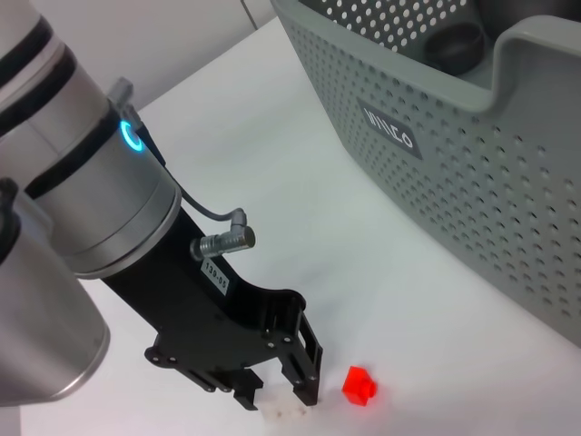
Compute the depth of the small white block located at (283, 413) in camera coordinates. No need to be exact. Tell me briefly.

Somewhere near 0.32 metres.

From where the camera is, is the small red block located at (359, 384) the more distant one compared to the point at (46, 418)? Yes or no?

no

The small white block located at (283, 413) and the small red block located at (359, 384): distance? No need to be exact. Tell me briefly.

~0.05 metres

